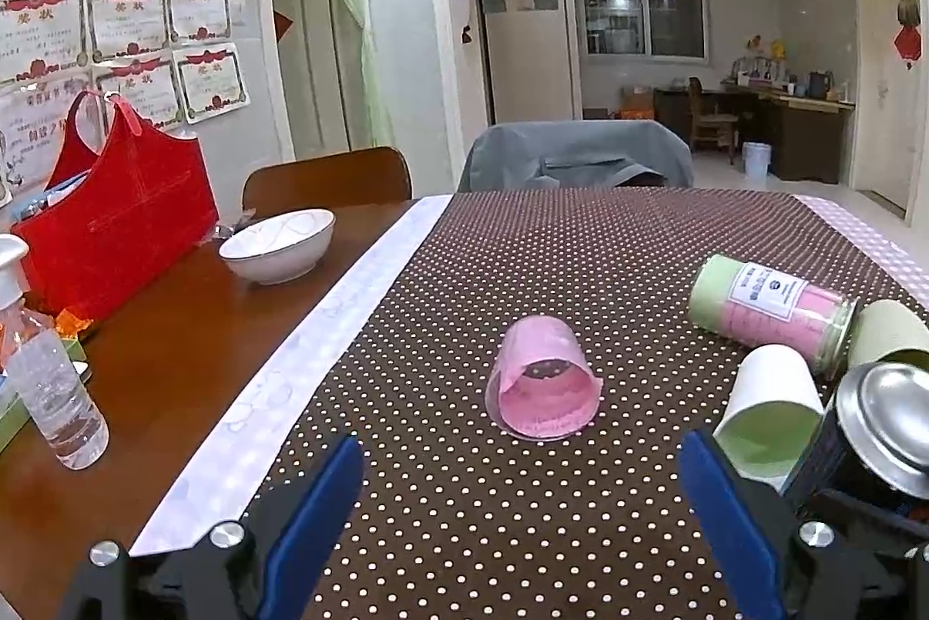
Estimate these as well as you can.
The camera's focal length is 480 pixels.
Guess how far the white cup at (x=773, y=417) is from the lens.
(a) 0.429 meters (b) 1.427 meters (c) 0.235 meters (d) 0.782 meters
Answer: c
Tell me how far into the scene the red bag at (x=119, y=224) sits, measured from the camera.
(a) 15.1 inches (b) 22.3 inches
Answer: b
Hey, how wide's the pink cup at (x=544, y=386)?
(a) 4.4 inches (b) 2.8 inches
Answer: b
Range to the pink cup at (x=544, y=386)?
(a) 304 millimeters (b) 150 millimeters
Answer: a
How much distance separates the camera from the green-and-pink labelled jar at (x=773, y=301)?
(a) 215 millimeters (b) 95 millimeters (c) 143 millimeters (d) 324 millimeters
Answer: d
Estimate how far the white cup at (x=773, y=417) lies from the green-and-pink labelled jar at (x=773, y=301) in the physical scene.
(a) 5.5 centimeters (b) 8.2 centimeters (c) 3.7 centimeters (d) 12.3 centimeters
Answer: d
